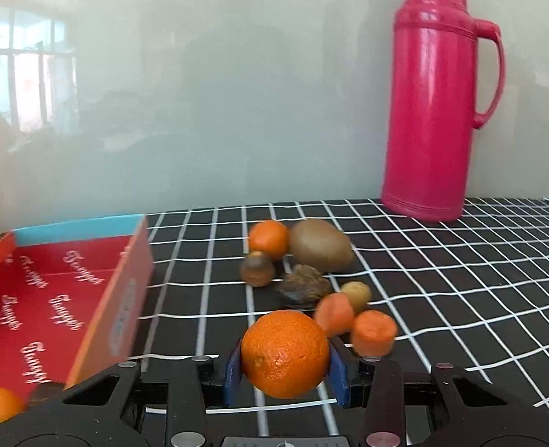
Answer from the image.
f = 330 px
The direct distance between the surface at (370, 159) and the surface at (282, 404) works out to forty-four centimetres.
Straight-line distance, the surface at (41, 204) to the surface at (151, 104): twenty-six centimetres.
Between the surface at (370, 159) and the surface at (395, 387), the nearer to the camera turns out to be the surface at (395, 387).
